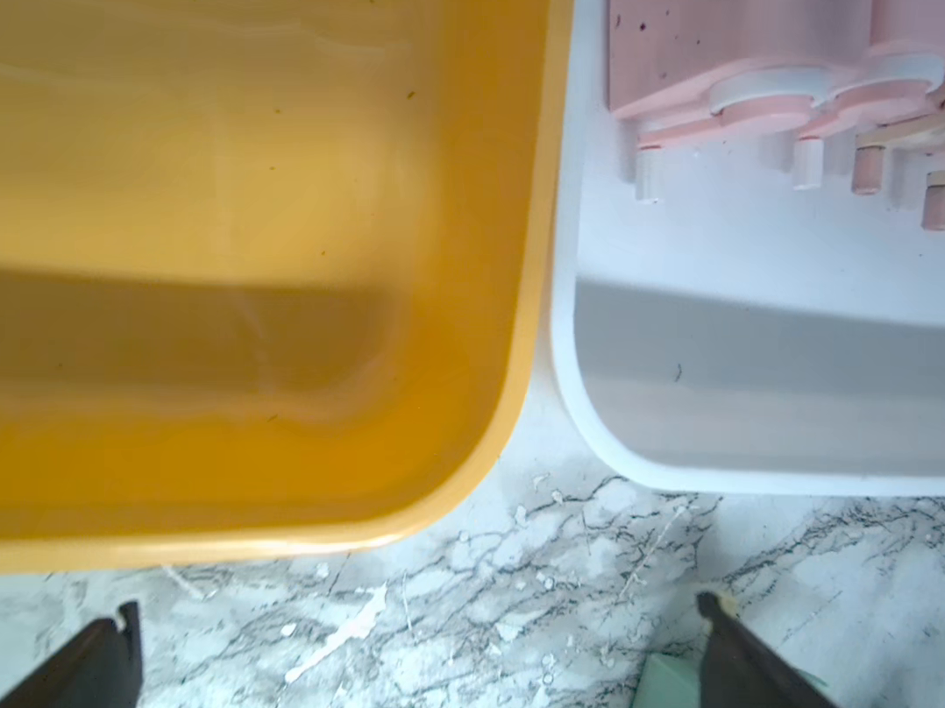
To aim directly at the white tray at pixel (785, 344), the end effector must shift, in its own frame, down.
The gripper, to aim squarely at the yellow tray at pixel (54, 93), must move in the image up.
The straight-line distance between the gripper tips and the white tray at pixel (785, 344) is 26.6 cm.
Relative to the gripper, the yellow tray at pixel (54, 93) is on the left.
